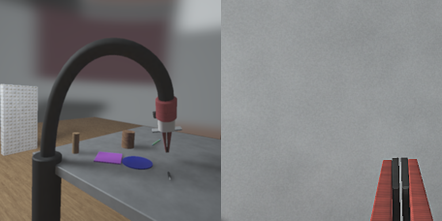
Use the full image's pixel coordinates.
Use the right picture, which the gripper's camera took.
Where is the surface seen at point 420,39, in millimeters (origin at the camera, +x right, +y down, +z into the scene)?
(38, -31, 142)

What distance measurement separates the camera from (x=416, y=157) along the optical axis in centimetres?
14.8

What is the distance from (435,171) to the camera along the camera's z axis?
0.149m

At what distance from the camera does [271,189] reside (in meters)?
0.151

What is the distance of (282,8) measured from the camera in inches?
5.60

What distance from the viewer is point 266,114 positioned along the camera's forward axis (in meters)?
0.147

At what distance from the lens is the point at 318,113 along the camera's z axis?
0.147 m

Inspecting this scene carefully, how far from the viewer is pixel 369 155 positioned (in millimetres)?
149

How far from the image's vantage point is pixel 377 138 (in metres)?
0.148

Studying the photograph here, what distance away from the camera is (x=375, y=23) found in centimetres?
14.2
